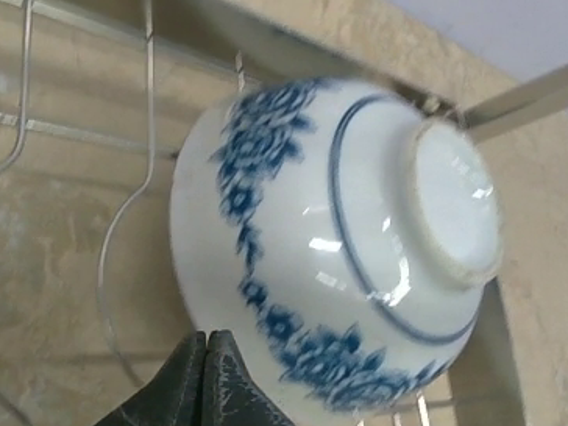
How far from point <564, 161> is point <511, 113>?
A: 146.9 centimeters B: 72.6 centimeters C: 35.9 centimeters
C
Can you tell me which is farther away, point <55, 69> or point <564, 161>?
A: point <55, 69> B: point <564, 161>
B
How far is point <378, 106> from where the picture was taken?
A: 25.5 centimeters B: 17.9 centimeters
B
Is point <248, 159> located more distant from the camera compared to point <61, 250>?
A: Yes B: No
B
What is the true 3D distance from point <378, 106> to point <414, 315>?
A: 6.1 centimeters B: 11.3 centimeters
A
